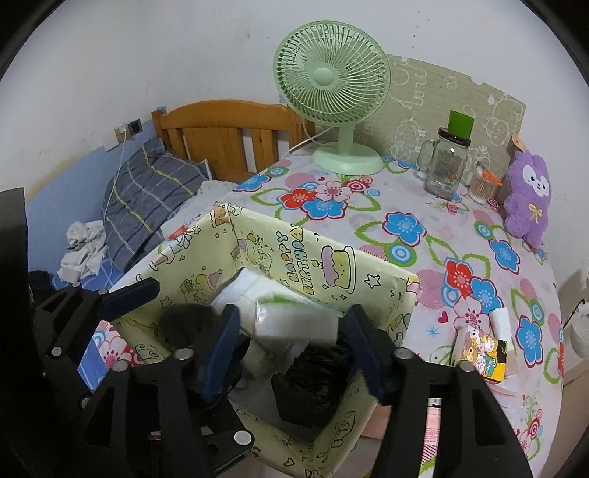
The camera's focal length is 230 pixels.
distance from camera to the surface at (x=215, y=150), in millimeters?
851
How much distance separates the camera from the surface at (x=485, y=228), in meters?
0.326
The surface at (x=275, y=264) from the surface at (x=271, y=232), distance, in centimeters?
3.6
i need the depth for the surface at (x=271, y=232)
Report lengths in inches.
7.9
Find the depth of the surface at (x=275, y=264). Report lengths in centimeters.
22.2
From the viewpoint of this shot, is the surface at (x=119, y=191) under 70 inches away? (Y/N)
Y
